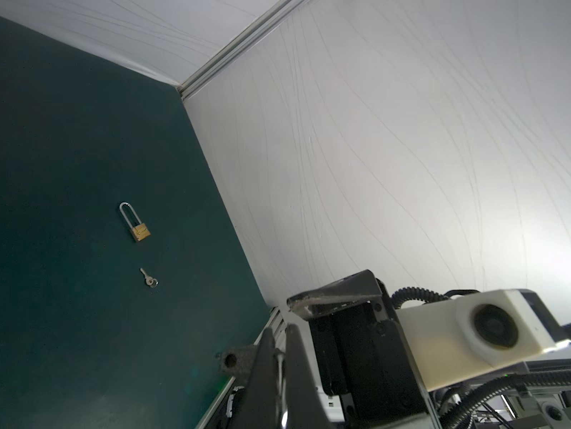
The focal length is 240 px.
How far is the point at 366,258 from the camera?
0.675m

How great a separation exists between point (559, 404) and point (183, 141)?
41.82 inches

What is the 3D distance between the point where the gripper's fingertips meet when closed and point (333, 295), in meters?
0.070

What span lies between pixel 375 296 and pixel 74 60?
647mm

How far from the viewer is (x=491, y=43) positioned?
0.520m

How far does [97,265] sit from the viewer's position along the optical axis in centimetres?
37.1

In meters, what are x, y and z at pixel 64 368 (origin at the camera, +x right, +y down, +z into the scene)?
(-0.283, 0.184, 0.302)

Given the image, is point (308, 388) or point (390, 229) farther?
point (390, 229)

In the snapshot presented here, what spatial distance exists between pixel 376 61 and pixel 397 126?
0.158 meters

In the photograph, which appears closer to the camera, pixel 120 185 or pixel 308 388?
pixel 308 388

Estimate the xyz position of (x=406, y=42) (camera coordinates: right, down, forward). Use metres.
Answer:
(0.284, -0.379, 0.566)

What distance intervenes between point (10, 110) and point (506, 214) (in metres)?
0.943

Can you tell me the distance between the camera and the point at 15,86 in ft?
1.136

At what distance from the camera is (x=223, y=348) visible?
54.3cm

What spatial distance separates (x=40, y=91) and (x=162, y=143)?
0.234 metres

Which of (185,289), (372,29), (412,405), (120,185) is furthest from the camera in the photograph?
(372,29)

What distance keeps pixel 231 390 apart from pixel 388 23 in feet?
2.814

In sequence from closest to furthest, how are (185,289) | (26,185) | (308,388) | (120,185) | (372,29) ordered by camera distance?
1. (308,388)
2. (26,185)
3. (120,185)
4. (185,289)
5. (372,29)

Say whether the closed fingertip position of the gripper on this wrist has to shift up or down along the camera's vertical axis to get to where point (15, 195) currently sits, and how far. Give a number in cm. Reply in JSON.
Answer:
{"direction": "up", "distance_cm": 7.1}

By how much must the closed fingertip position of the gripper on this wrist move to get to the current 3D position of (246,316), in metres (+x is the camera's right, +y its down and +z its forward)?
(-0.102, 0.204, 0.549)

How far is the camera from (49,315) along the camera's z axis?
304 millimetres

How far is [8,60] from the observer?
1.147 ft

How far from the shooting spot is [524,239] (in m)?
0.560

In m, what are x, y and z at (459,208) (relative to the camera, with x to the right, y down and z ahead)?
(0.411, -0.015, 0.589)

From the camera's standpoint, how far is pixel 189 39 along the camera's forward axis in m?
0.592

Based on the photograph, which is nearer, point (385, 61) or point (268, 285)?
point (385, 61)

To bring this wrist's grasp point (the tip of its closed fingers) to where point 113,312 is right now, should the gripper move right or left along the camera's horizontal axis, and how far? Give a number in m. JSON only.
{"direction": "left", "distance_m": 0.266}
